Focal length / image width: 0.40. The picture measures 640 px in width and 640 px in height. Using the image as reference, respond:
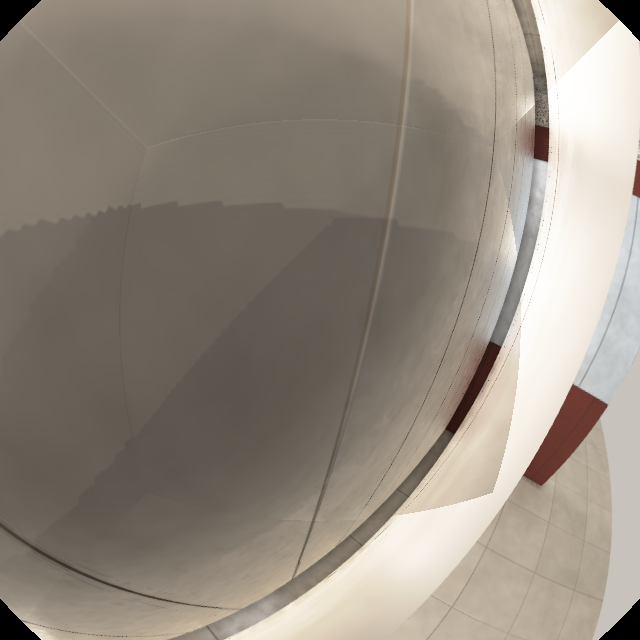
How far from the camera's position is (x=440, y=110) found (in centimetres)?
15.0

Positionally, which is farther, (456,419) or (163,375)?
(456,419)

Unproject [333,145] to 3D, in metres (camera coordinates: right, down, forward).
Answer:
(0.007, -0.085, 0.104)

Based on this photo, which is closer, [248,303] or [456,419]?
[248,303]

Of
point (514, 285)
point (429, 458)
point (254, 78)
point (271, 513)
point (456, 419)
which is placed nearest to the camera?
point (254, 78)

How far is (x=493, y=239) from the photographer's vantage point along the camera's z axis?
1.457 feet

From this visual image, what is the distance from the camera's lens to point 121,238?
0.063 metres

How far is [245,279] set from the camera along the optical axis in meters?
0.105

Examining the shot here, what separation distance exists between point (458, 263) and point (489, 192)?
166 mm

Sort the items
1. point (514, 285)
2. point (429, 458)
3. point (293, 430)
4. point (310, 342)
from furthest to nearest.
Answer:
point (429, 458) → point (514, 285) → point (293, 430) → point (310, 342)

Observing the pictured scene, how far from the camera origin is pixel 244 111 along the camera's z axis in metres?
0.071

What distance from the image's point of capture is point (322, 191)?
113 millimetres

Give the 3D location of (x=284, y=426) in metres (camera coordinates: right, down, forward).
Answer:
(-0.025, 0.075, 0.168)

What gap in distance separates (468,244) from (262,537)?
0.488 metres

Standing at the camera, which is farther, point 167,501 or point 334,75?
point 167,501

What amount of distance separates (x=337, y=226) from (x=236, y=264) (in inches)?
2.33

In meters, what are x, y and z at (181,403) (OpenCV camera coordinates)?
(-0.065, 0.039, 0.104)

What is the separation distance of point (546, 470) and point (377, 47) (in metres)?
2.362

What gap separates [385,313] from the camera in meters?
0.203

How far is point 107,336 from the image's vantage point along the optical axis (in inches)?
2.76

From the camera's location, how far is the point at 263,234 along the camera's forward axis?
102 millimetres

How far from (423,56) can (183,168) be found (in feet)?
0.667

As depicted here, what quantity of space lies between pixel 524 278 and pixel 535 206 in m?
0.458
